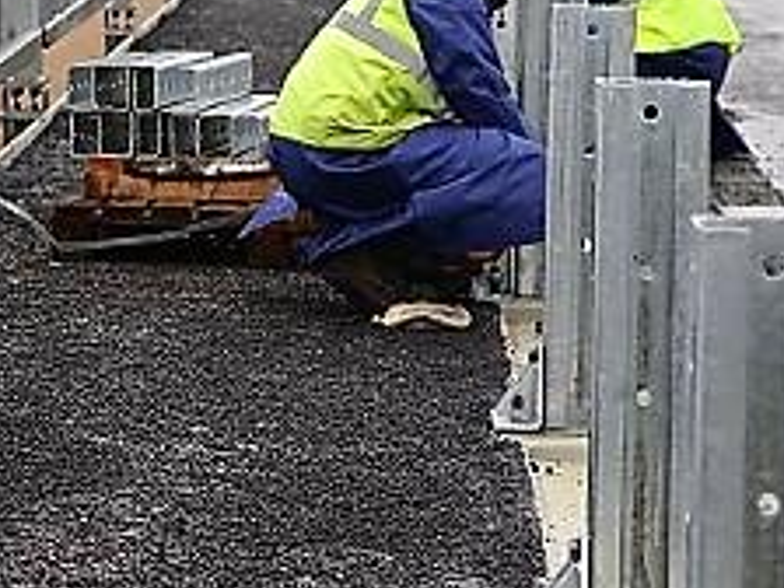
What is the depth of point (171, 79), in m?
10.52
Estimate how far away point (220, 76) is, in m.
11.19
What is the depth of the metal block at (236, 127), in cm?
1060.2
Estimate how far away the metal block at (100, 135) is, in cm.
1053.9
